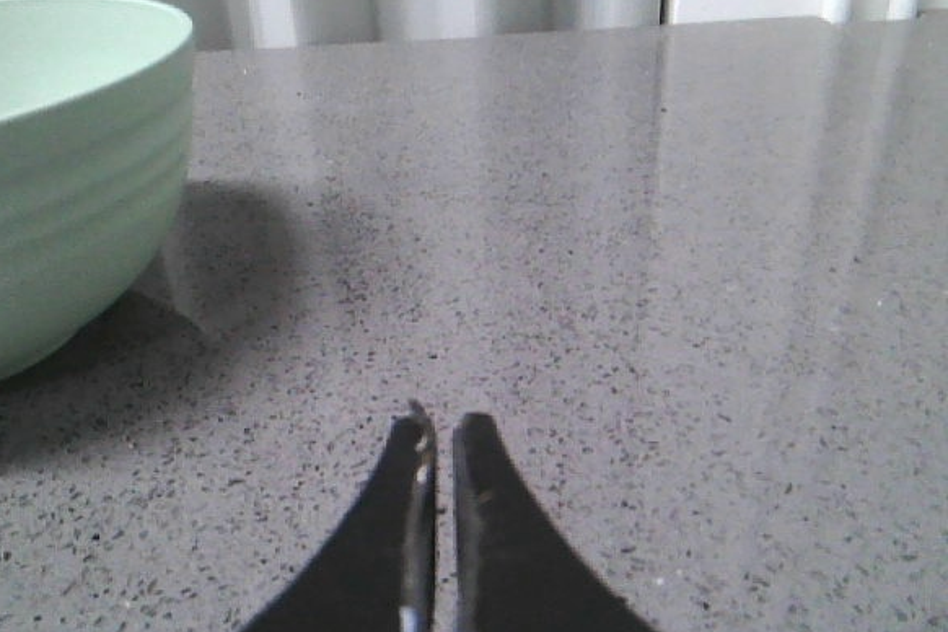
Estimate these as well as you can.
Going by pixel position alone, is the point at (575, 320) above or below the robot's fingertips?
above
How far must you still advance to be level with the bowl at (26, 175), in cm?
9.6 cm
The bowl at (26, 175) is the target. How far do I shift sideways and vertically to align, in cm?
10.0 cm left, then 2.0 cm up
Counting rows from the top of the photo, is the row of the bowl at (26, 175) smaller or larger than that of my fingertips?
smaller
